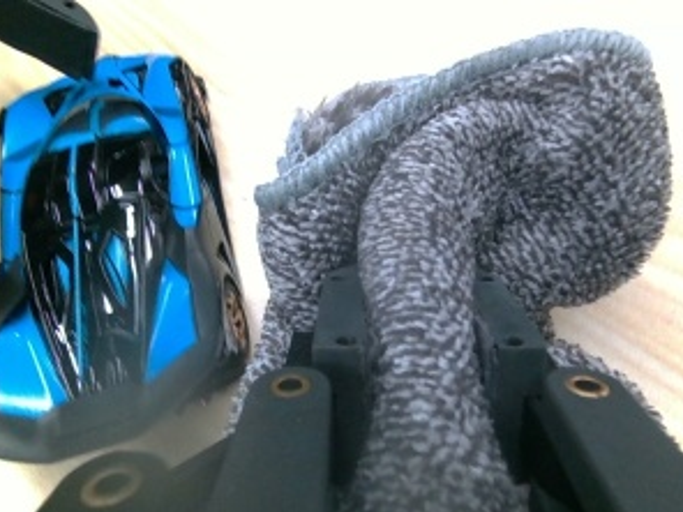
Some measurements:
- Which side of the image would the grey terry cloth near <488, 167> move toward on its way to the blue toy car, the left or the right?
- Left
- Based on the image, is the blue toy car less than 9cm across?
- Yes
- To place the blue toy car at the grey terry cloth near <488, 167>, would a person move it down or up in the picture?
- Up
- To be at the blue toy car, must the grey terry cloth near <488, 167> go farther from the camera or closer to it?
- Farther
